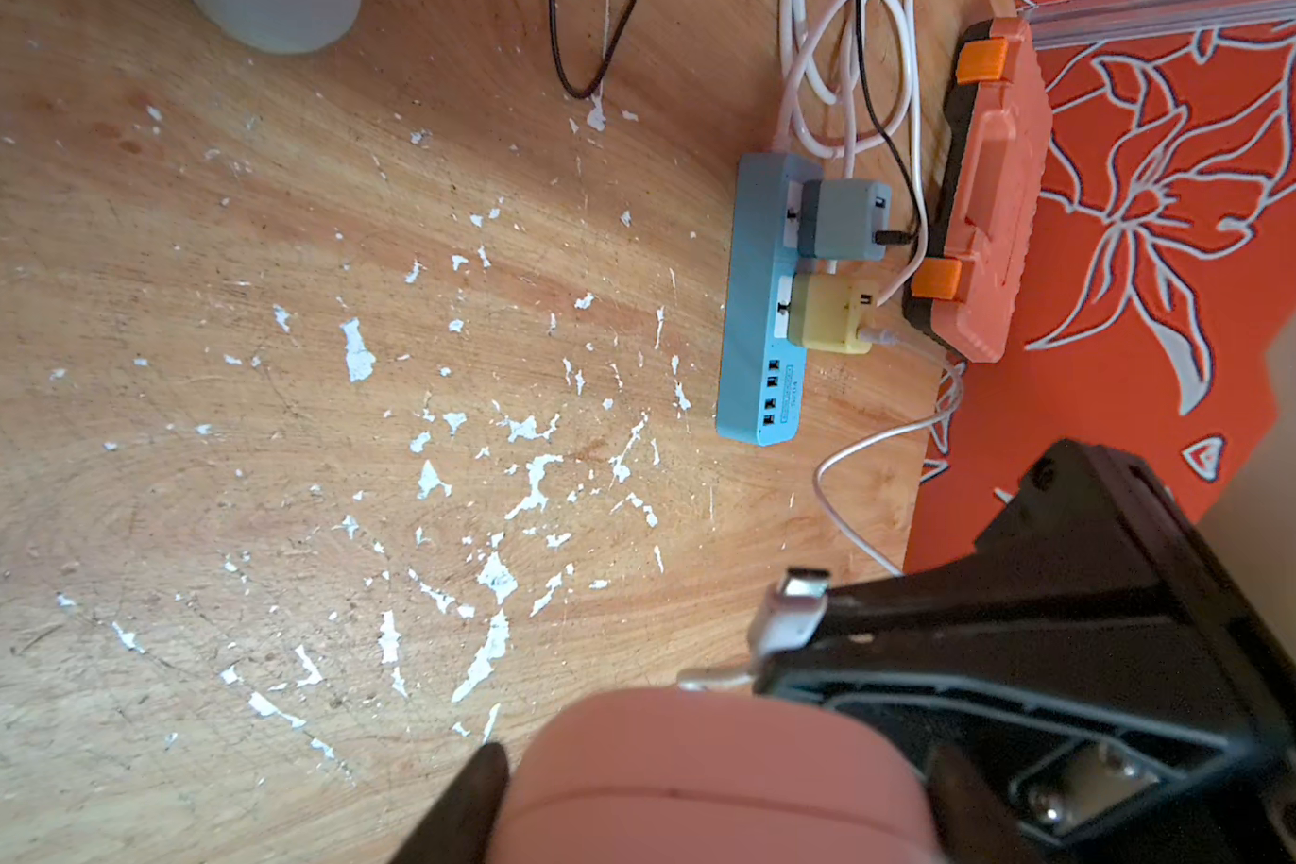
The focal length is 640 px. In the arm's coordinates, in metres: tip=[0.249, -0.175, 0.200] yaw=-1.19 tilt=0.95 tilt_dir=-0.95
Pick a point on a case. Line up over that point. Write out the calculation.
Case: at (711, 839)
Spot straight below the gripper: (246, 491)
Offset right in the picture: about -0.020 m, after correcting for the viewing angle (in raw pixels, the point is right of the landing spot)
Offset up in the picture: about 0.017 m, after correcting for the viewing angle (in raw pixels, the point is below the landing spot)
Picture right, in the arm's axes = (cos(yaw), sin(yaw)) = (cos(-1.19), sin(-1.19)) = (0.372, -0.928)
Picture up, in the arm's axes = (-sin(yaw), cos(yaw)) = (0.928, 0.372)
Move = offset right * picture right + offset up * picture up = -0.020 * (0.372, -0.928) + 0.017 * (0.928, 0.372) = (0.008, 0.025) m
Target = tip + move = (0.249, -0.175) + (0.008, 0.025) = (0.257, -0.150) m
Length of the move = sqrt(0.008^2 + 0.025^2) = 0.026 m
Lined up before moving (within 0.02 m)? 0.026 >= 0.02, so no
